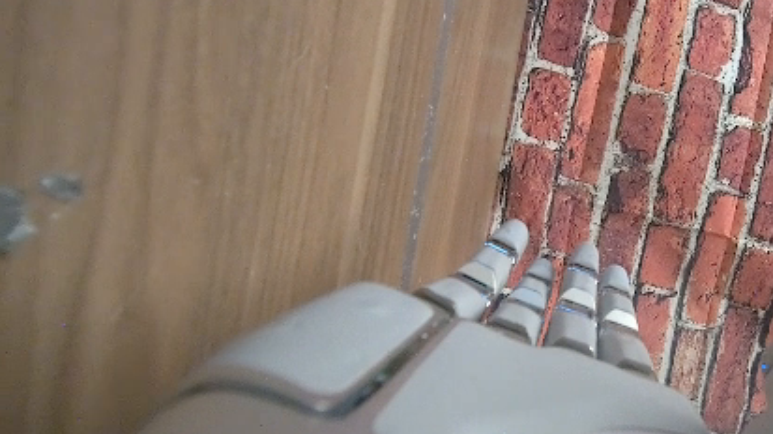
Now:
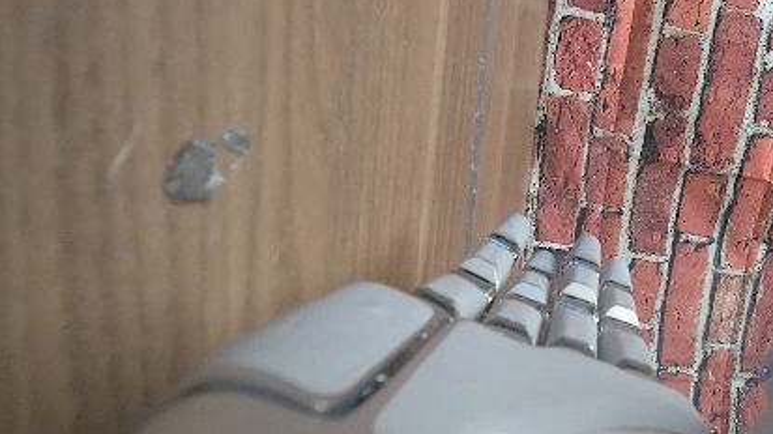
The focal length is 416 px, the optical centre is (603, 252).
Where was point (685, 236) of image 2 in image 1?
[648, 288]
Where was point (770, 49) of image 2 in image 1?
[731, 112]
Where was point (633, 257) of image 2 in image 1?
hidden
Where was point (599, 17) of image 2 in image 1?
[569, 71]
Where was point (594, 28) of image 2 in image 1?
[562, 81]
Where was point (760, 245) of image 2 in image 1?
[721, 300]
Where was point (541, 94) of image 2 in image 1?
[507, 140]
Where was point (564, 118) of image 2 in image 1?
[528, 165]
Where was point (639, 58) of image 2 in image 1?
[606, 112]
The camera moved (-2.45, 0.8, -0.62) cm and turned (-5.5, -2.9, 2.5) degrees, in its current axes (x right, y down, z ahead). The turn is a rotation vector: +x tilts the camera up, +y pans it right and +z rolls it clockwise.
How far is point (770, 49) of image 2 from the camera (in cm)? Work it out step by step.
Match in image 1: (731, 112)
Lens distortion: small, but non-square pixels can throw off triangulation
Depth ≈ 55.0 cm
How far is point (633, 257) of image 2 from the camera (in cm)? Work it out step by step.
Match in image 1: hidden, so can't triangulate
Depth ≈ 60.0 cm
